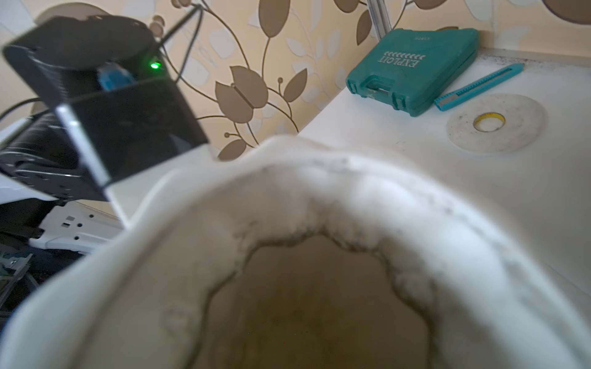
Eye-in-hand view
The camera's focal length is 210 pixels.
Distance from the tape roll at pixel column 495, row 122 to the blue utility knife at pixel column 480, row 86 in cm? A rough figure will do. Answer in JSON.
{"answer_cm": 9}
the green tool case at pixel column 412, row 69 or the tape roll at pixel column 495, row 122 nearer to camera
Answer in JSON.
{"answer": "tape roll"}
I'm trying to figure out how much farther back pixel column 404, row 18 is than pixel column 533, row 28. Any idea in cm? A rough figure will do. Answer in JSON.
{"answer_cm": 21}
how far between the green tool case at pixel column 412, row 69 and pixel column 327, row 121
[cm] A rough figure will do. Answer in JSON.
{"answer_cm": 23}
